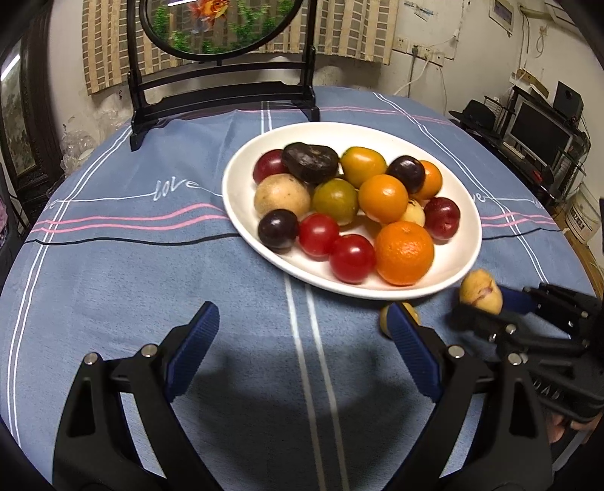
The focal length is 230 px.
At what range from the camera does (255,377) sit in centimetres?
11.9

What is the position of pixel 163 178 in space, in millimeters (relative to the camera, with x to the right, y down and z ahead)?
(-165, -72, 235)

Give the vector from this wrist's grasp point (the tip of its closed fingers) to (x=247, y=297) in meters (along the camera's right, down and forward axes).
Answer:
(-0.038, 0.005, 0.025)

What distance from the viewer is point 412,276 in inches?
5.56

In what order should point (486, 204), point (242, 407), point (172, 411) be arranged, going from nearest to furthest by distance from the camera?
point (172, 411)
point (242, 407)
point (486, 204)

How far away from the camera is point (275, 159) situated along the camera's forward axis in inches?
7.68

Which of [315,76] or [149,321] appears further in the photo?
[315,76]

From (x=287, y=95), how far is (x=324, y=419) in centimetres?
48.8

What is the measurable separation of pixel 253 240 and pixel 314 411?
0.370 feet

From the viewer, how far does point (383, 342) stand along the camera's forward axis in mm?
138

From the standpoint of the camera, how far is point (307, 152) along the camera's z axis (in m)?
0.172

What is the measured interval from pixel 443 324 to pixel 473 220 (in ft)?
0.360

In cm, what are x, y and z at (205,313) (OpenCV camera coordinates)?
(-4.4, 3.4, 9.7)

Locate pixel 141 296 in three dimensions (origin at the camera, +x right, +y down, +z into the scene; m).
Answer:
(-0.123, 0.044, 0.143)

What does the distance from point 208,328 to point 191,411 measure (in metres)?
0.064

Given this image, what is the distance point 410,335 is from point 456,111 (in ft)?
5.026

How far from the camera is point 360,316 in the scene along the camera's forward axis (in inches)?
5.84

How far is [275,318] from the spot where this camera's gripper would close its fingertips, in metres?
0.029

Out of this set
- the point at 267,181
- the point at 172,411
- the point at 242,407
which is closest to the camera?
the point at 172,411

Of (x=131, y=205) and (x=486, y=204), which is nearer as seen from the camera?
(x=131, y=205)

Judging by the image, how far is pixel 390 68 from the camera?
2.837ft

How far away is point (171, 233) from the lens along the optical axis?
0.614ft

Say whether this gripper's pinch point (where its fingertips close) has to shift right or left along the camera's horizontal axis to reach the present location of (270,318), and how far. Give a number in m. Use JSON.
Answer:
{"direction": "left", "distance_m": 0.021}

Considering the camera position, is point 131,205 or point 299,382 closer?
point 299,382

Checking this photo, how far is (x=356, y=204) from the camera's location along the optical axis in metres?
0.178

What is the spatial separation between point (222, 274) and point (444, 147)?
422mm

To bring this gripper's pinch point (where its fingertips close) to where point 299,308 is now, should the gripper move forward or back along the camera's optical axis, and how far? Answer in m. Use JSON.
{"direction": "forward", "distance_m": 0.021}
